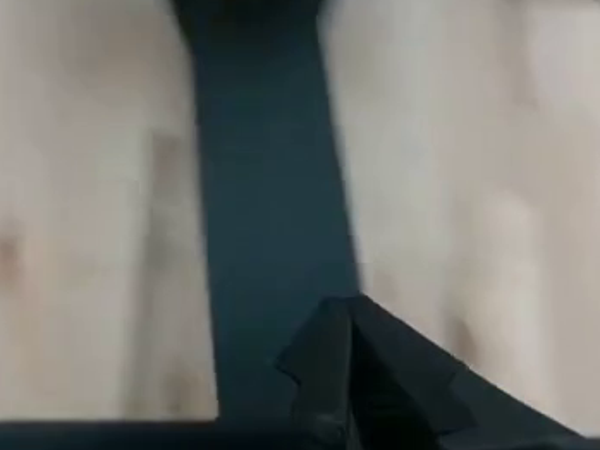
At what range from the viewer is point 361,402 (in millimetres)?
86

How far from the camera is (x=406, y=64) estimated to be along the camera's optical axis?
283 millimetres

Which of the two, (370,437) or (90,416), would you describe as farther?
(90,416)

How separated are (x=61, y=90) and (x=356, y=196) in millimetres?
143

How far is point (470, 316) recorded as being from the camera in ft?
0.817

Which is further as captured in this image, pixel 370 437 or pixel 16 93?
pixel 16 93

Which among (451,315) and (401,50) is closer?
(451,315)

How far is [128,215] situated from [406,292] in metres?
0.126

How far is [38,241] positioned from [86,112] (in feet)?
0.202

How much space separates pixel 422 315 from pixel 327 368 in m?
0.182

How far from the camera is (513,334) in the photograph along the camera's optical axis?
25.0 centimetres

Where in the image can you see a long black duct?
(263, 164)

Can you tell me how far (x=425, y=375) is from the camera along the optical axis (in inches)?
2.77

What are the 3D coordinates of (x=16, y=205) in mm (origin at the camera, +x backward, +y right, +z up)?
(-229, -119, 8)

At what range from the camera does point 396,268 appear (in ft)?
0.821

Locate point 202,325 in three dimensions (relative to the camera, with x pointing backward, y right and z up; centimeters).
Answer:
(-22.8, -4.0, -4.1)

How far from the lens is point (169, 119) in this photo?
0.252 m

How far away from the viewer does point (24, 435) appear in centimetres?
3.5
